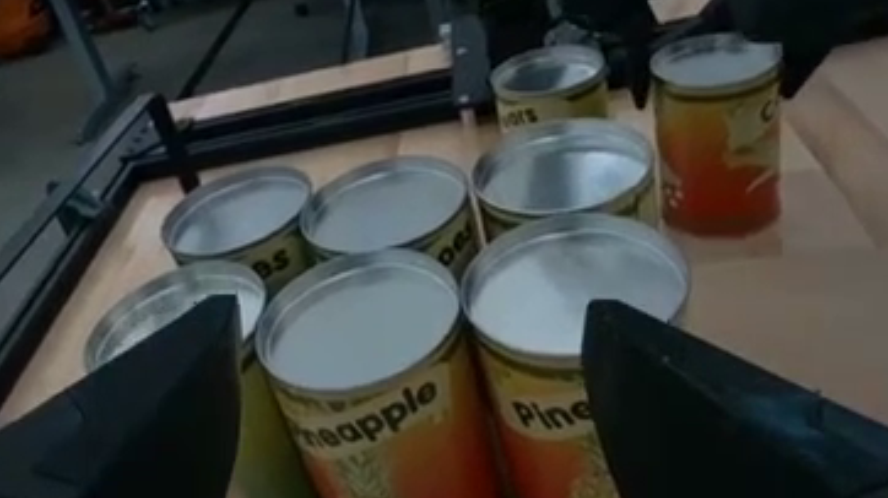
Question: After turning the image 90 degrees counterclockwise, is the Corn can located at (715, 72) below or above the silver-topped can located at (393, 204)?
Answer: above

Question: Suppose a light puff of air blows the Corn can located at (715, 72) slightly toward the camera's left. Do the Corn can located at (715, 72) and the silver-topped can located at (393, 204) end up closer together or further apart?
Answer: closer together

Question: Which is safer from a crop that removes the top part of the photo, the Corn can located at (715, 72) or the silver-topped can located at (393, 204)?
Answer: the silver-topped can

